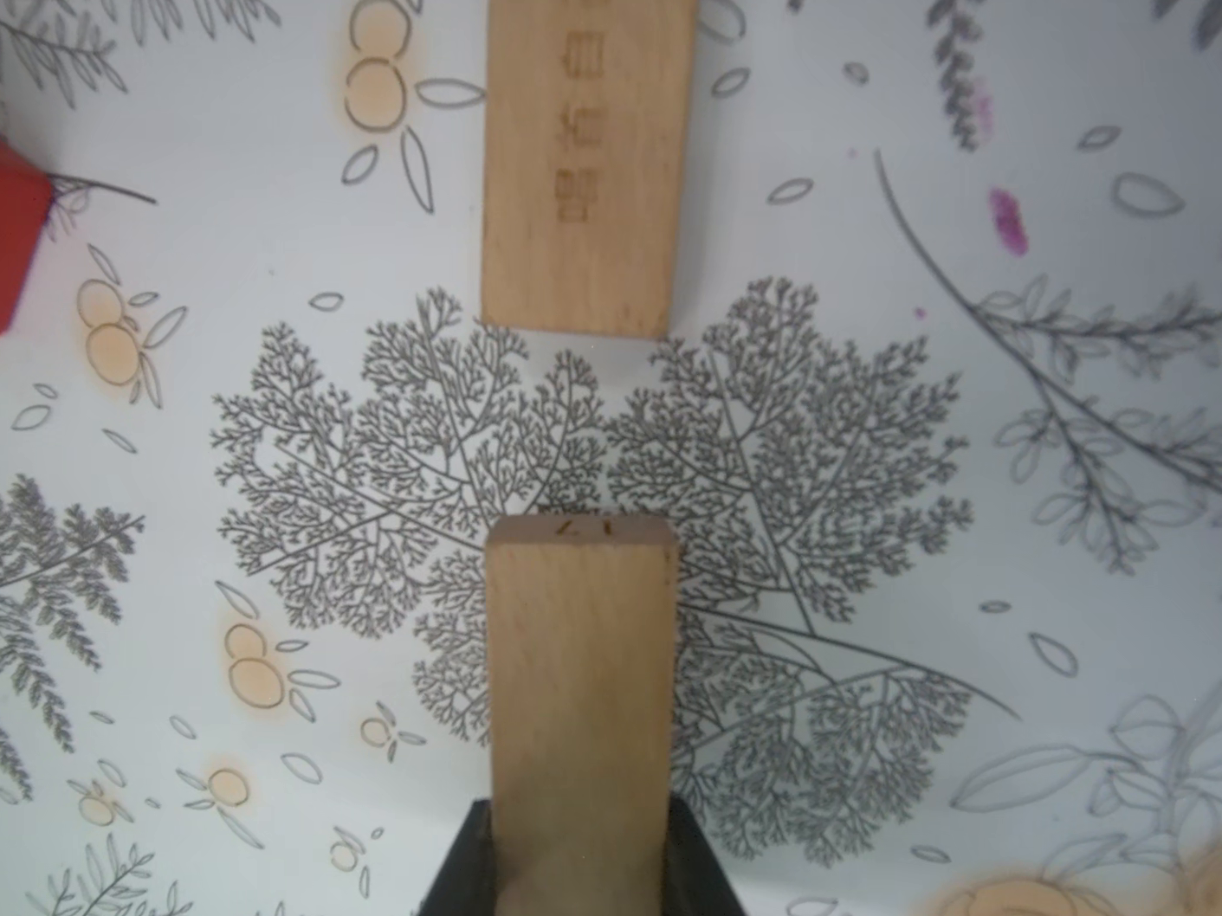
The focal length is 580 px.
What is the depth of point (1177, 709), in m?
0.088
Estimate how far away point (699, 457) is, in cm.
9.1
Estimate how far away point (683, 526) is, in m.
0.093
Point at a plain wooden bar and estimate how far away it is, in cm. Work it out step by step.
Position in the image: (582, 576)
Edges: (492, 765), (669, 765)
Span in the image = 669 - 492 = 177 px
Real span: about 2.5 cm
Distance from the camera = focal length * real span / span in the image = 580 * 2.5 / 177 = 8.2 cm
